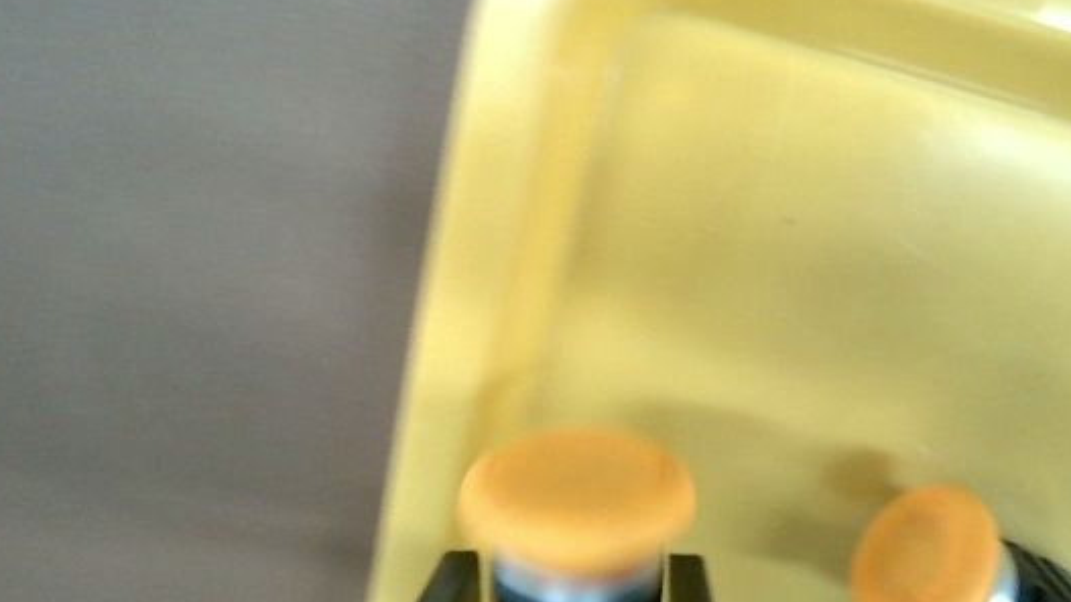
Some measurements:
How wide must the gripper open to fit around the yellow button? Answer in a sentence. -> I'd say 4.2 cm.
